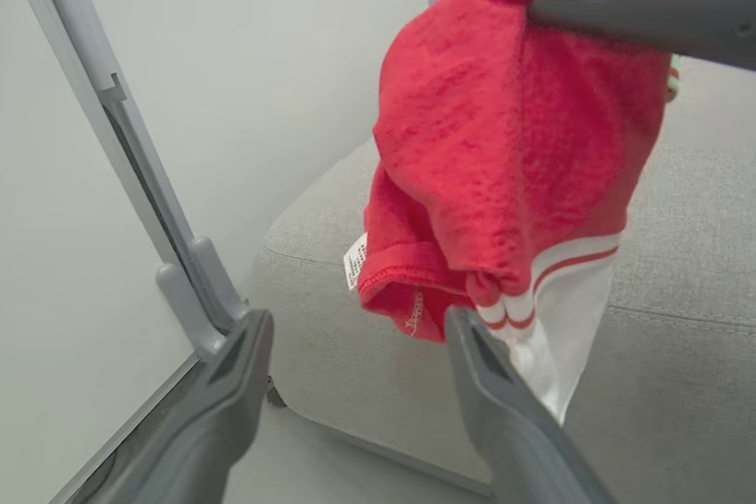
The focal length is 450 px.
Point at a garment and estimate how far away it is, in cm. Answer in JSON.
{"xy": [517, 125], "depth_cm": 15.3}
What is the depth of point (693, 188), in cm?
34.4
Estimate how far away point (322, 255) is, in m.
0.430
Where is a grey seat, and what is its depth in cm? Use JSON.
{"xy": [748, 402], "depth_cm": 26.8}
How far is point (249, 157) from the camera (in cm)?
81.0
